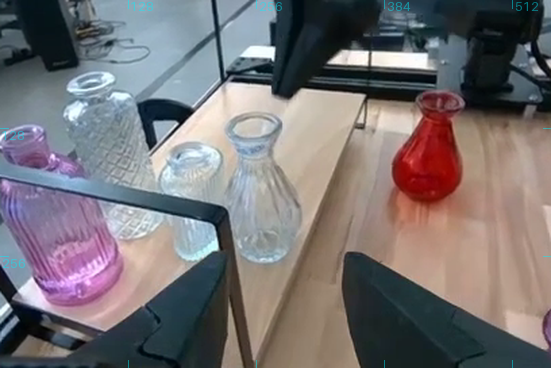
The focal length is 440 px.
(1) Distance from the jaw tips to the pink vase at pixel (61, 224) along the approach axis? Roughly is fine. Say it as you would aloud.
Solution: One hundred seventy-two millimetres.
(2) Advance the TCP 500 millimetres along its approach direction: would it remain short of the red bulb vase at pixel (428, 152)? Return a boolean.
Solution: False
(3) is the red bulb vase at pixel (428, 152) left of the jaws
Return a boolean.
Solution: False
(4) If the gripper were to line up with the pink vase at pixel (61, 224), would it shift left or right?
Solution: Left.
